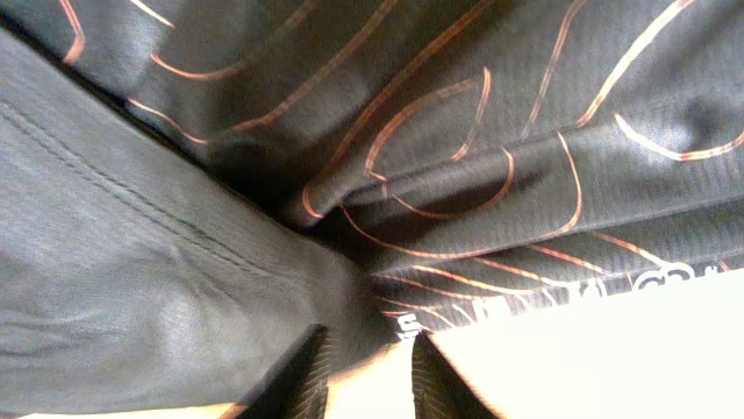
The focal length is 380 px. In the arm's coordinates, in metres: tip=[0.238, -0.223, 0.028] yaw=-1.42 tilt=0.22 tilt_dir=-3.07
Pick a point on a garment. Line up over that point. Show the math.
Garment: pixel (492, 141)
Going straight down, the gripper lands at: (372, 253)
Error right in the picture ≈ 0.029 m
Error up in the picture ≈ 0.041 m
Picture right, in the arm's axes = (cos(yaw), sin(yaw)) = (cos(-1.42), sin(-1.42)) = (0.150, -0.989)
Picture up, in the arm's axes = (-sin(yaw), cos(yaw)) = (0.989, 0.150)
Move = error right × picture right + error up × picture up = 0.029 × (0.150, -0.989) + 0.041 × (0.989, 0.150) = (0.045, -0.023) m
Target = tip + move = (0.238, -0.223) + (0.045, -0.023) = (0.283, -0.246) m
Distance to move = √(0.045² + (-0.023)²) = 0.051 m
Lined up to begin with (within 0.02 m)? 0.051 ≥ 0.02, so no
